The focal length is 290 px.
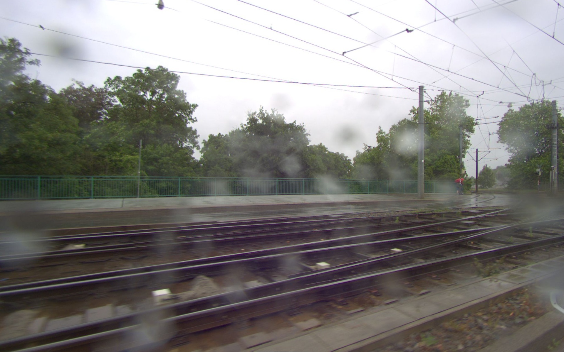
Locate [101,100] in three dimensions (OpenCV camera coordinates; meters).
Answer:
(-19.29, -7.87, 30.53)

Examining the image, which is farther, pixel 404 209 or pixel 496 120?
pixel 496 120

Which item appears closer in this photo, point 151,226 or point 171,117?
point 151,226

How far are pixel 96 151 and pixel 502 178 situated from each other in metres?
62.1

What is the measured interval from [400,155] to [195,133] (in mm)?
22748

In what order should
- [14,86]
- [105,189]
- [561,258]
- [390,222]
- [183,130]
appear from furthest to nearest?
[183,130]
[105,189]
[14,86]
[390,222]
[561,258]

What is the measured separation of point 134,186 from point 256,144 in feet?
86.0

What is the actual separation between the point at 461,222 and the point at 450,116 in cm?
3909

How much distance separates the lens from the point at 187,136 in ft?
109

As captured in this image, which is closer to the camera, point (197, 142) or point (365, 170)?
point (365, 170)

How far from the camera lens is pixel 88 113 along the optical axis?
31530 mm

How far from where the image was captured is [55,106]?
18.1 metres

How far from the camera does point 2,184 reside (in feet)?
54.3

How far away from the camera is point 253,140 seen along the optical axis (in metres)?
46.7

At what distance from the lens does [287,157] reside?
44854 mm

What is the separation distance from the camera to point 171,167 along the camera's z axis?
2723 centimetres

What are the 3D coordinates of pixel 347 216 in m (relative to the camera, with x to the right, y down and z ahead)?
(2.14, 1.26, 9.81)

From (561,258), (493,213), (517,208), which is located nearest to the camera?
(561,258)

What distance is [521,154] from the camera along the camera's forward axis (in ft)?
161

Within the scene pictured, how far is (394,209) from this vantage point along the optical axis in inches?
479

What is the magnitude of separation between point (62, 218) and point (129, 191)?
37.7 feet

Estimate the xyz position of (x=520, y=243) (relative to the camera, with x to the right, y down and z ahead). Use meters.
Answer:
(5.24, 1.39, 6.42)

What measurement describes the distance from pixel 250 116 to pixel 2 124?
35.7 m
